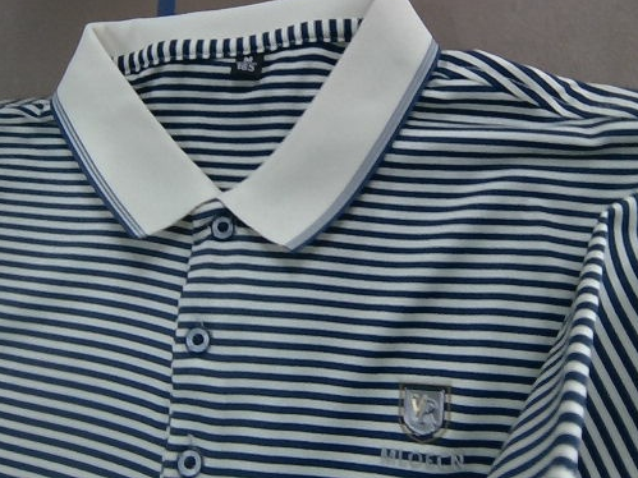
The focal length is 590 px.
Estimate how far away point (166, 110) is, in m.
0.289
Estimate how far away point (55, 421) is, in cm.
25.9
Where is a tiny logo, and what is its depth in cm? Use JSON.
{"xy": [423, 403], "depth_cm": 22.9}
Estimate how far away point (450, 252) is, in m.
0.243
